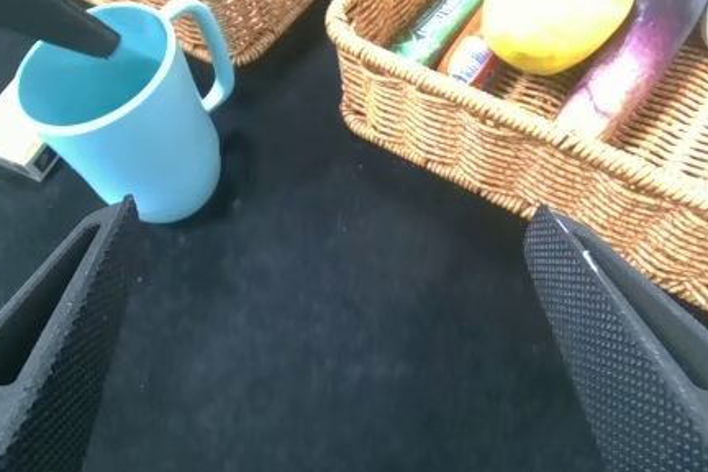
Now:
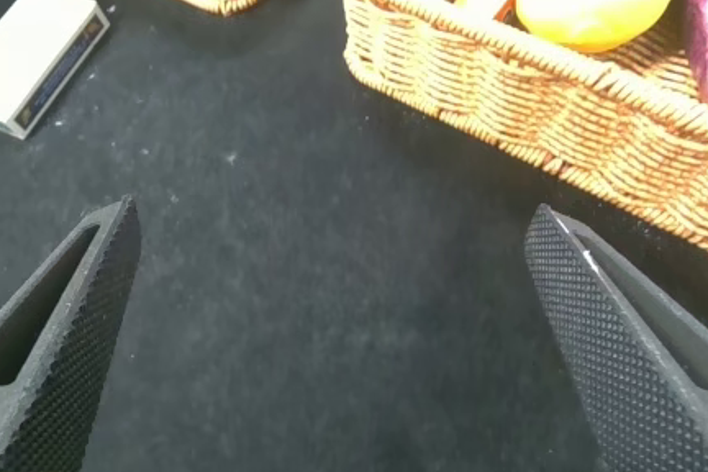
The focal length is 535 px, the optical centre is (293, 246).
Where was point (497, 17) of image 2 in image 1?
[475, 82]
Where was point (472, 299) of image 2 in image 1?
[457, 334]
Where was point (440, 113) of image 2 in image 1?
[426, 163]
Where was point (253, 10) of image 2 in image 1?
[256, 65]
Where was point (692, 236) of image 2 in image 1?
[653, 278]
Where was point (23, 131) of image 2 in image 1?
[41, 174]
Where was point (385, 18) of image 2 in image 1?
[377, 80]
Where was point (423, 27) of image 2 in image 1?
[410, 89]
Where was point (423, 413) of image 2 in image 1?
[413, 440]
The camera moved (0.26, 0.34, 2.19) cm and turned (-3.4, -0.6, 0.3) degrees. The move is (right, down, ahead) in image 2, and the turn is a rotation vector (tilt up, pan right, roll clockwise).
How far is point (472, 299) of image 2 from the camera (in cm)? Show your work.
Match in image 1: (457, 334)
Lens distortion: small
Corrected for the turn = (457, 334) rotated by (3.4, 0.6, -0.3) degrees = (462, 301)
Shift in x = 462 - 472 = -10 px
Pixels from centre = 462 - 293 = 169 px
Depth = (focal length * move right - pixels from centre * move ahead) / shift = (535 * 0.26 - 169 * 2.19) / (-10) = (139.1 - 370.11) / (-10) = -231.01 / (-10) = 23.1 cm
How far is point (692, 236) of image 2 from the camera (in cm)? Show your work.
Match in image 1: (653, 278)
Lens distortion: small
Corrected for the turn = (653, 278) rotated by (3.4, 0.6, -0.3) degrees = (661, 244)
Shift in x = 661 - 692 = -31 px
Pixels from centre = 661 - 293 = 368 px
Depth = (focal length * move right - pixels from centre * move ahead) / shift = (535 * 0.26 - 368 * 2.19) / (-31) = (139.1 - 805.92) / (-31) = -666.82 / (-31) = 21.5 cm
